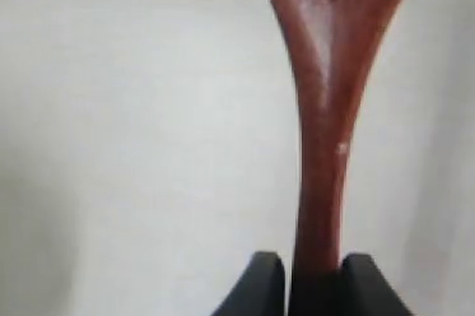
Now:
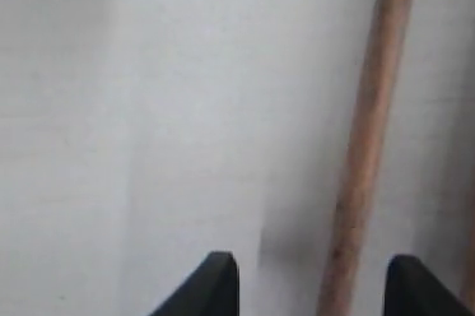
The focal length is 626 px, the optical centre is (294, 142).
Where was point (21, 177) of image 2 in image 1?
hidden
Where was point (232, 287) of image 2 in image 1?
on the gripper
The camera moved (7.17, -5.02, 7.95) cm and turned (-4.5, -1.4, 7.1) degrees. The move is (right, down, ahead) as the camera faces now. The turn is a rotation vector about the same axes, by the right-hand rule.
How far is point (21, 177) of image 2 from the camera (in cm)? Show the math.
Same point in image 1: hidden, so can't triangulate
Depth by eye ~ 14.6 cm
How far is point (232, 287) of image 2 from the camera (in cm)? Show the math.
Same point in image 1: it moves with the camera, so can't triangulate
Depth by eye ~ 11.0 cm
